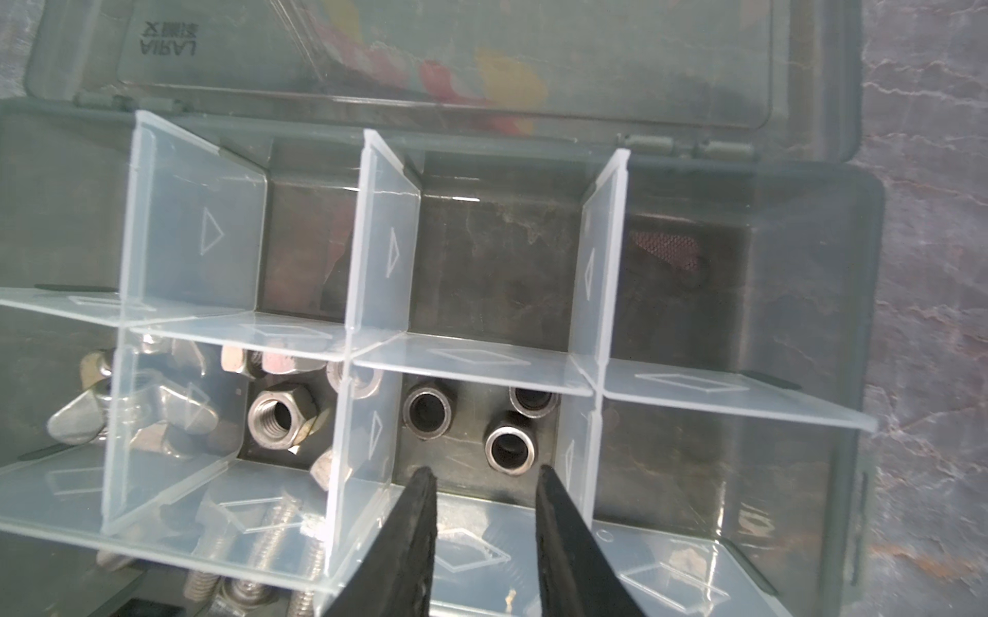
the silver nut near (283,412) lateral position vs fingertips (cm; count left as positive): 9
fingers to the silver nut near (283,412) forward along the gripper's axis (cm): 6
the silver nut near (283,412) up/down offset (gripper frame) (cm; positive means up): -3
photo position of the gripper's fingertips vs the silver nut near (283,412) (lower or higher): lower
